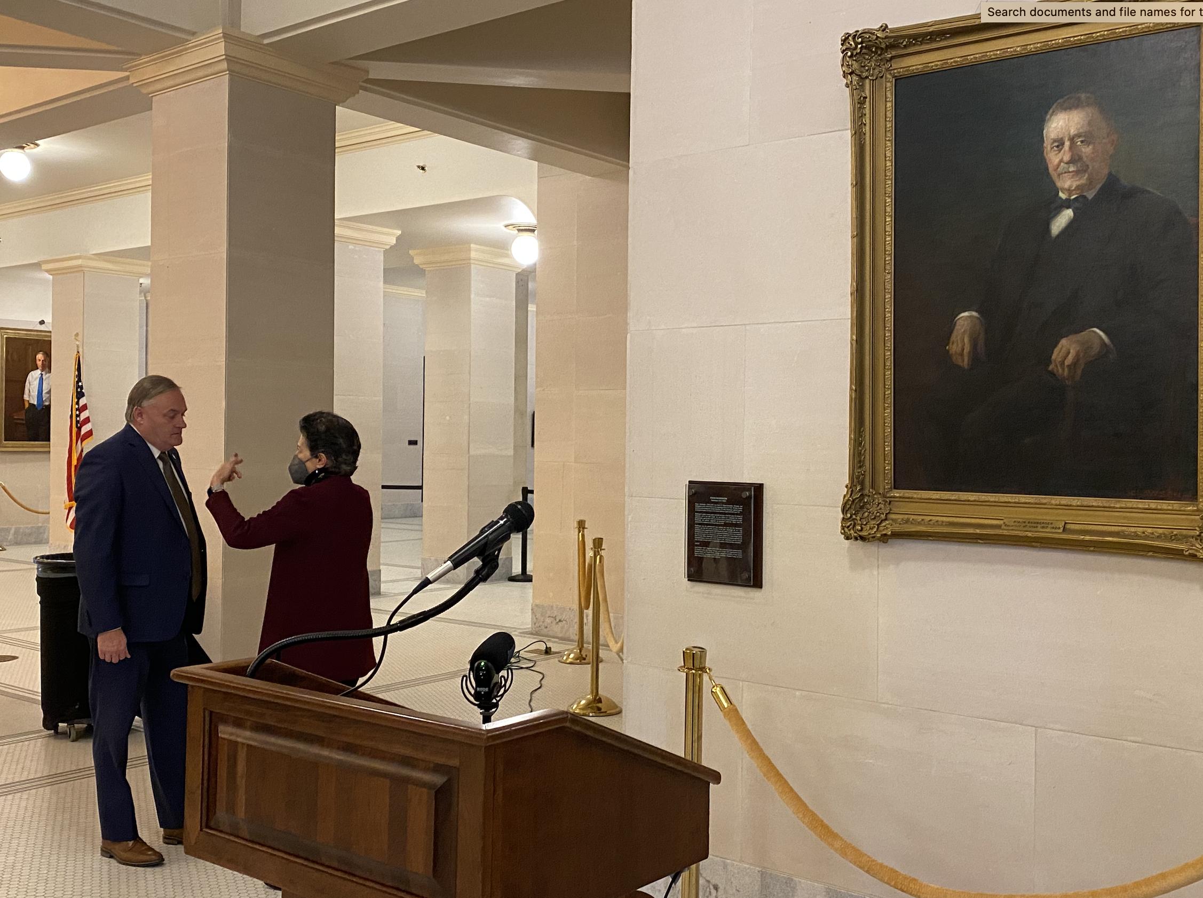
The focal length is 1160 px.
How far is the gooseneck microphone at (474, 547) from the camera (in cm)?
256.6
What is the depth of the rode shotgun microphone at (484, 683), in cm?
246.3
